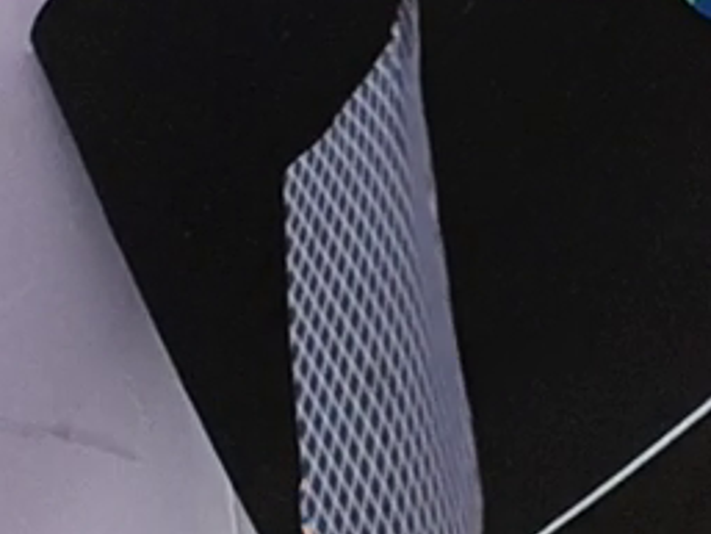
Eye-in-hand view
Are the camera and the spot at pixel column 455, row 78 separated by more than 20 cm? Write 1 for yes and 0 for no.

1

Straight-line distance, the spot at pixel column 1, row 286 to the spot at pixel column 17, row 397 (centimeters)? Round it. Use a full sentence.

distance from the spot at pixel column 1, row 286 to the spot at pixel column 17, row 397 is roughly 4 cm

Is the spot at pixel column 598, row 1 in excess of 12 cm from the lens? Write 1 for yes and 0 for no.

1

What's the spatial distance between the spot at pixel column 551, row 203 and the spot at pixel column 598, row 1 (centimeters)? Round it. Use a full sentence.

The vector from the spot at pixel column 551, row 203 to the spot at pixel column 598, row 1 has a length of 5 cm.

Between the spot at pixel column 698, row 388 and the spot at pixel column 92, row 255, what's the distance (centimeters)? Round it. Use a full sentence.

Between the spot at pixel column 698, row 388 and the spot at pixel column 92, row 255, the distance is 23 cm.

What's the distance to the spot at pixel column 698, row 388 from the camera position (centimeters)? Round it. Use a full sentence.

Looking through the camera, the spot at pixel column 698, row 388 is about 21 cm away.

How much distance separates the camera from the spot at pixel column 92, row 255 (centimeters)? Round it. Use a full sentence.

Relative to the camera, the spot at pixel column 92, row 255 sits at a depth of 35 cm.

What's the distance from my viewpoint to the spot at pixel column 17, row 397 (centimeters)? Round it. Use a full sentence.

The spot at pixel column 17, row 397 lies at roughly 32 cm from the camera.

